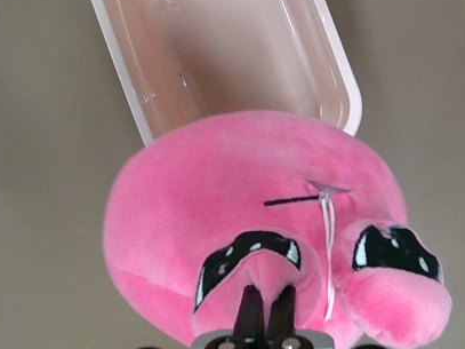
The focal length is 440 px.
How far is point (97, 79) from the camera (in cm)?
60.9
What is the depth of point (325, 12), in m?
0.47
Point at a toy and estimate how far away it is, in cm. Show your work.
Location: (266, 199)
Endpoints: (105, 220), (417, 238)
Apparent size = √((417 - 105)² + (238 - 220)²) = 313 px
Actual size ≈ 15.0 cm
Distance from the camera = focal length · actual size / apparent size = 440 · 15.0 / 313 = 21.1 cm
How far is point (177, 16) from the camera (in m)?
0.60
